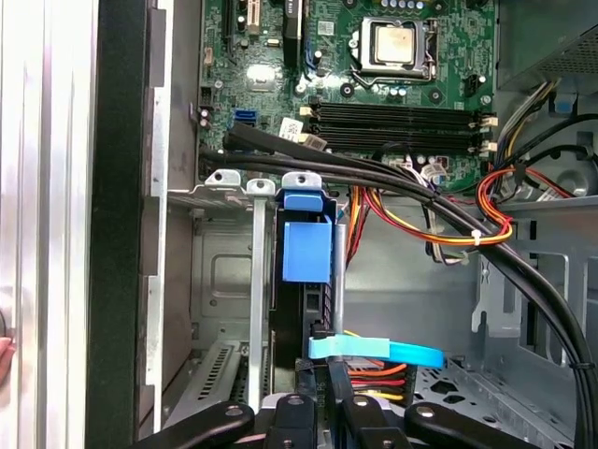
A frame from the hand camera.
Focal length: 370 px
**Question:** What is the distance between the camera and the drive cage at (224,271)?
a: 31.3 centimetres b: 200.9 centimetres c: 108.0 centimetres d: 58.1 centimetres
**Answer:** a: 31.3 centimetres

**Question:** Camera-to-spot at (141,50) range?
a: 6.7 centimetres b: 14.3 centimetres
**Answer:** b: 14.3 centimetres

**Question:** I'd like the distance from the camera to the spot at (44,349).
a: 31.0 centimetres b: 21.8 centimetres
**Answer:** a: 31.0 centimetres

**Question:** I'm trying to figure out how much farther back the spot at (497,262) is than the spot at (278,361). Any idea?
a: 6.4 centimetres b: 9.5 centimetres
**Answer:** a: 6.4 centimetres

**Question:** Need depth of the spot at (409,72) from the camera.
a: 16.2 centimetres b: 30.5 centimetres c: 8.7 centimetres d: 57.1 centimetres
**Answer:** b: 30.5 centimetres

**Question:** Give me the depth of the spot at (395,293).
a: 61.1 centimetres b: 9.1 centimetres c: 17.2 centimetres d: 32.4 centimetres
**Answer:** d: 32.4 centimetres

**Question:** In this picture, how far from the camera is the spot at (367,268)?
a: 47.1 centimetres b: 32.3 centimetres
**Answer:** b: 32.3 centimetres

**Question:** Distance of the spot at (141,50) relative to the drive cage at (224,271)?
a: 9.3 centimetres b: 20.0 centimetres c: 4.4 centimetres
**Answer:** b: 20.0 centimetres

